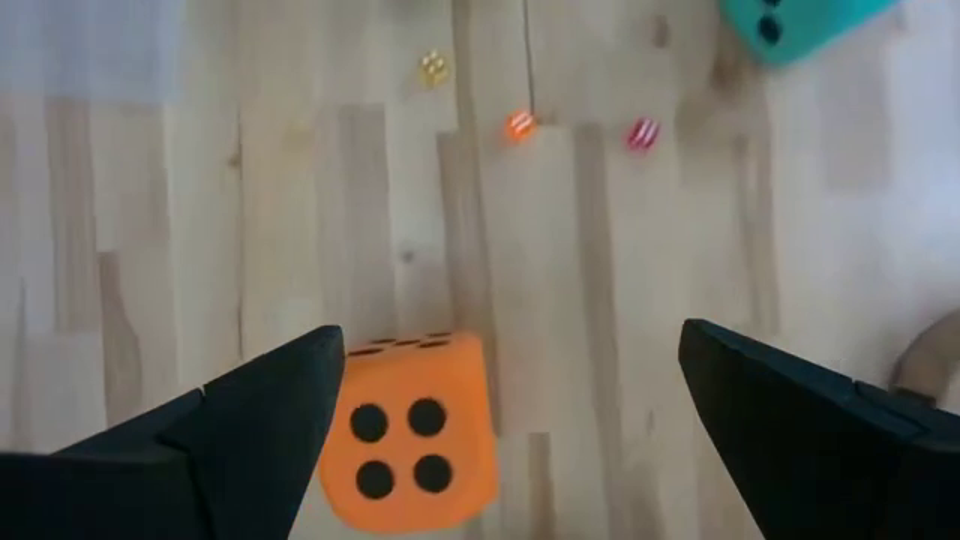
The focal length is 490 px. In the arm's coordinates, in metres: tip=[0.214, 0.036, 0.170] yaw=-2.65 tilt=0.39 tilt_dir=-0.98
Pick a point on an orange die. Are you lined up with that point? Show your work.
Orange die: at (408, 458)
Spot straight below the gripper: (508, 307)
Offset right in the picture ≈ -0.044 m
Offset up in the picture ≈ -0.061 m
Picture right, in the arm's axes = (cos(yaw), sin(yaw)) = (cos(-2.65), sin(-2.65)) = (-0.882, -0.472)
Picture up, in the arm's axes = (-sin(yaw), cos(yaw)) = (0.472, -0.882)
Move = offset right × picture right + offset up × picture up = -0.044 × (-0.882, -0.472) + (-0.061) × (0.472, -0.882) = (0.010, 0.075) m
Goal = tip + move = (0.214, 0.036) + (0.010, 0.075) = (0.224, 0.111) m
Distance to move = √(0.010² + 0.075²) = 0.076 m
Lined up (within 0.02 m)? 0.076 ≥ 0.02, so no
